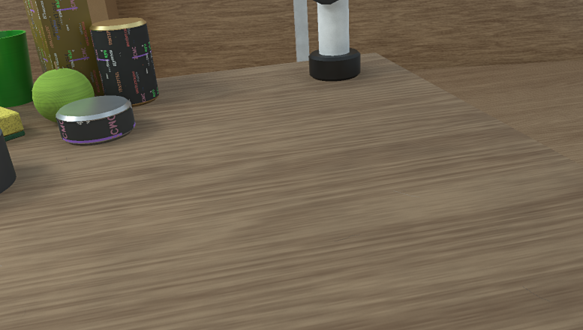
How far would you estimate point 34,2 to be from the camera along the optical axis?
641 millimetres

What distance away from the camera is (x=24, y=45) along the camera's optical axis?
717 millimetres

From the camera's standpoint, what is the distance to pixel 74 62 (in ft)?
2.24

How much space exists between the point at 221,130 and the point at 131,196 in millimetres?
166

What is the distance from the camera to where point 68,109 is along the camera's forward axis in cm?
58.0

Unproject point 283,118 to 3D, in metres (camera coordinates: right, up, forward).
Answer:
(-0.009, 0.057, 0.609)

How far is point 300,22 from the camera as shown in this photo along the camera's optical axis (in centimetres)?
260.0

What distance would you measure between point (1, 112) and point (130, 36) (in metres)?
0.18

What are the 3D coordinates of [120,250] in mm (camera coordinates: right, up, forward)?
(-126, -63, 369)

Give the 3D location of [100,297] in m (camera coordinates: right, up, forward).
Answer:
(-0.122, -0.085, 0.321)

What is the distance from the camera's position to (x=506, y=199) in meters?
0.40

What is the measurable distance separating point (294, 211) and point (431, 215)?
0.11 m

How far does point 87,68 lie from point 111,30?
3.36 inches

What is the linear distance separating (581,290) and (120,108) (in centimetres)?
47.7

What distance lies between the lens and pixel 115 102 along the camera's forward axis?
593 millimetres

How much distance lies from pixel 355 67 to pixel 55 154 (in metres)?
0.42

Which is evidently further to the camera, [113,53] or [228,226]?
[113,53]

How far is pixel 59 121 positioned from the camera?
0.56 meters

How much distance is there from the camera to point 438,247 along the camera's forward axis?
0.35 metres
